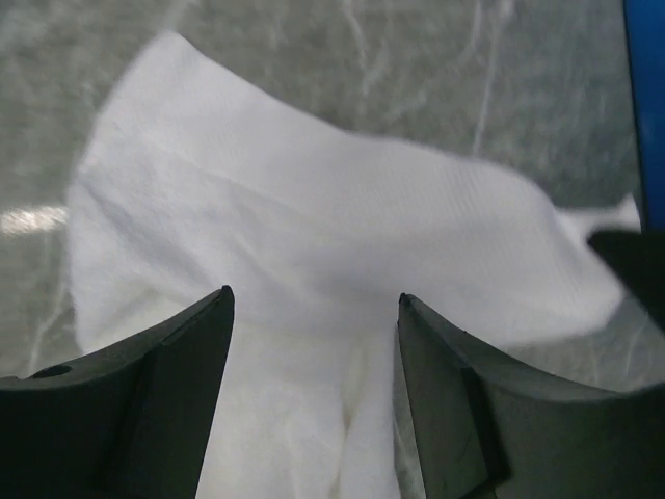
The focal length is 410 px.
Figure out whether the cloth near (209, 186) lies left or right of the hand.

left

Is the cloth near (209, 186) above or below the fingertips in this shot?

above

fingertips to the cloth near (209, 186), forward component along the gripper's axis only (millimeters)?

143

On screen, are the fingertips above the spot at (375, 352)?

yes

